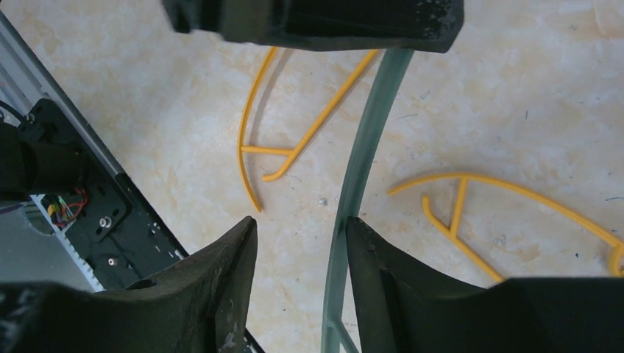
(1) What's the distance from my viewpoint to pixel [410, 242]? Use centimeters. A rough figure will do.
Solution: I'd estimate 31 centimeters.
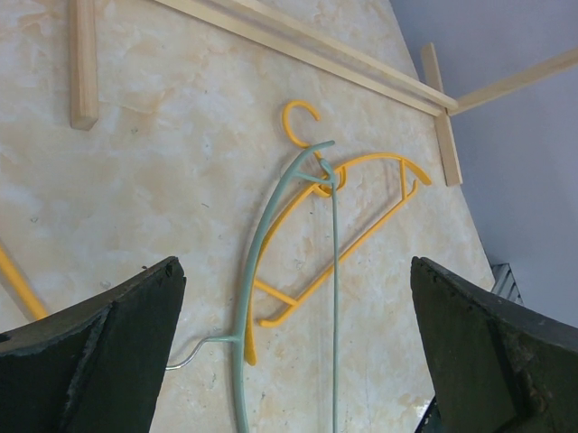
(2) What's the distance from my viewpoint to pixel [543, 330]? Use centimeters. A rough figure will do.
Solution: I'd estimate 8 centimeters.
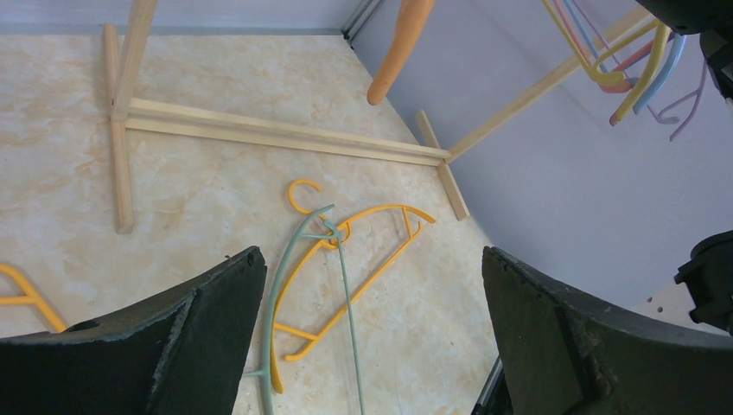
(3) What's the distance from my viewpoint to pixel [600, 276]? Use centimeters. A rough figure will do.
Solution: I'd estimate 79 centimeters.
